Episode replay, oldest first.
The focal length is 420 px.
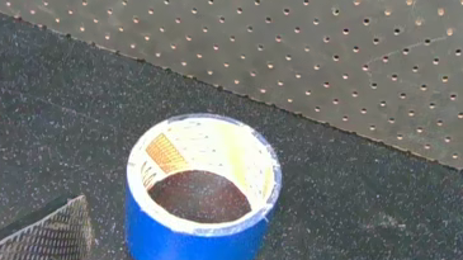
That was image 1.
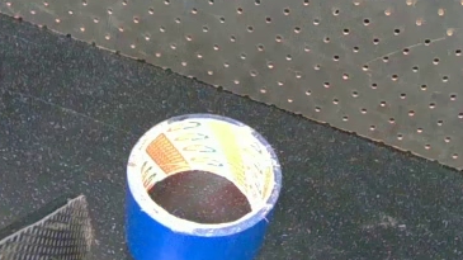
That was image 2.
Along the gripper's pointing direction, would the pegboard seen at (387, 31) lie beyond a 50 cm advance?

No.

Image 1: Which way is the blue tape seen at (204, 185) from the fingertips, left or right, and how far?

Looks like 5.8 cm left.

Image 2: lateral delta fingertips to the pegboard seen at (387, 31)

7.9 cm right, more or less.

